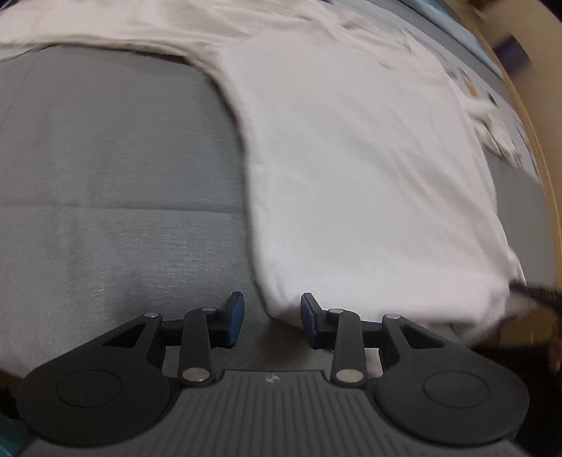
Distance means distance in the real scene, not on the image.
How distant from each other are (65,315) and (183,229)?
0.385 ft

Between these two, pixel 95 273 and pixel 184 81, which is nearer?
pixel 95 273

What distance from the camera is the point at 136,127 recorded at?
0.184 metres

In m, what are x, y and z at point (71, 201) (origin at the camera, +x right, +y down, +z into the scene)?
(-0.158, -0.027, 0.157)

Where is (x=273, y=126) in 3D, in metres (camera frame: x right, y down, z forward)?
(-0.001, -0.097, 0.219)

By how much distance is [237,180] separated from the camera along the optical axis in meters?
0.205

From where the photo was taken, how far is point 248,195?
0.206 metres

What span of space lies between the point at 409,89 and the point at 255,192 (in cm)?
30.5

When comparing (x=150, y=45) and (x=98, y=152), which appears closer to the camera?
(x=98, y=152)

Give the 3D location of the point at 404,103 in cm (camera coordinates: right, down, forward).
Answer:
(18.1, -18.3, 29.7)

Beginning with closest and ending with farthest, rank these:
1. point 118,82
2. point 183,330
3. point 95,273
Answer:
point 183,330 < point 95,273 < point 118,82

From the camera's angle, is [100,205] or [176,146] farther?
[176,146]

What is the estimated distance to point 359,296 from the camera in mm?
196

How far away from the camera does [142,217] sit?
17.6 centimetres

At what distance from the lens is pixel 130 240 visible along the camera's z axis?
0.170m

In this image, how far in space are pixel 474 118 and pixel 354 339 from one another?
59.8 cm

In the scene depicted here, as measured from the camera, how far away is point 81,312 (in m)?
0.146

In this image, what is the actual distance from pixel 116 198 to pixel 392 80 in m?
0.371

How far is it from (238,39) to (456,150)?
1.152ft

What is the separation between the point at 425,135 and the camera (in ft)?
0.975

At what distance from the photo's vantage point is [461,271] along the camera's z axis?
268 millimetres

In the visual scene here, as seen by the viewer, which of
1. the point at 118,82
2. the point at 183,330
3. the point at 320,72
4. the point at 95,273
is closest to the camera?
the point at 183,330

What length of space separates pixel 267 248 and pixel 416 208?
0.182 meters
